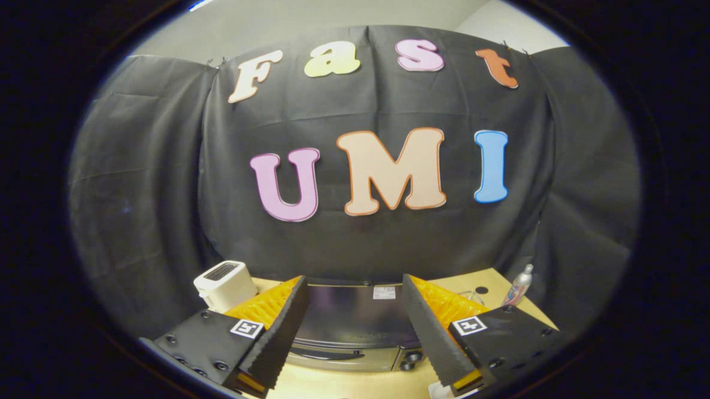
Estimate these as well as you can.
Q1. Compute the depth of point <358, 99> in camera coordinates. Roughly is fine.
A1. about 665mm

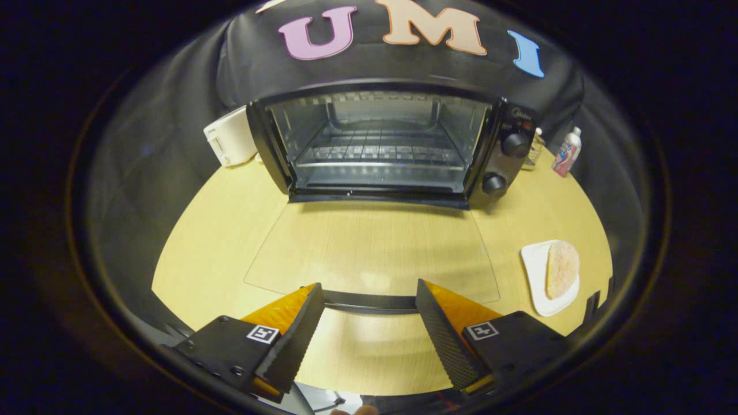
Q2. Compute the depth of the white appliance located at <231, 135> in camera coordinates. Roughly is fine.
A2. about 348mm

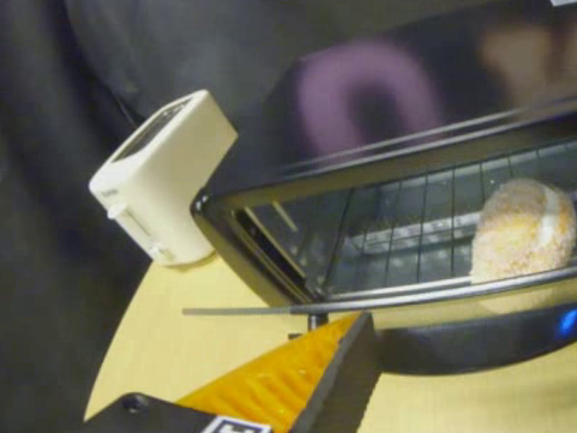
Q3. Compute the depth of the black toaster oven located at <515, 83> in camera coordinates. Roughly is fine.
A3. about 201mm

